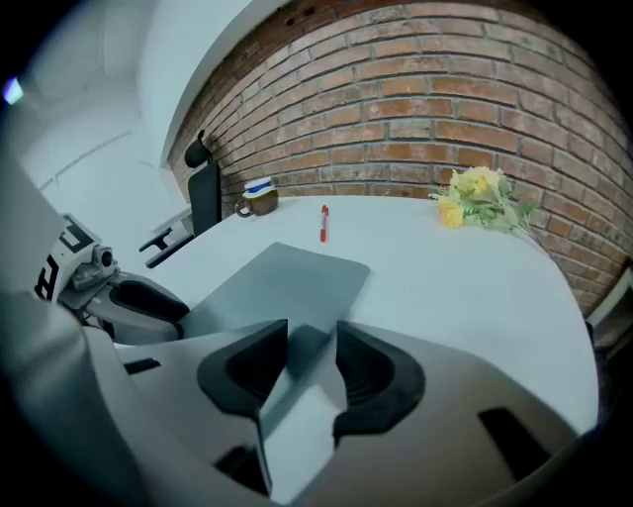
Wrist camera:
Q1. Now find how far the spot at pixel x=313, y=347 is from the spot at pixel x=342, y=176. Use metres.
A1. About 0.496 m

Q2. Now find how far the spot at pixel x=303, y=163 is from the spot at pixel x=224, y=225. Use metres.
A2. About 0.358 m

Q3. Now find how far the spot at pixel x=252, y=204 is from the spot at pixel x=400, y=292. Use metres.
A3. About 0.379 m

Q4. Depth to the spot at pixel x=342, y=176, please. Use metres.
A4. About 0.472 m

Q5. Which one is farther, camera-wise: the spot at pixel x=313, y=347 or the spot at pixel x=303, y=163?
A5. The spot at pixel x=303, y=163

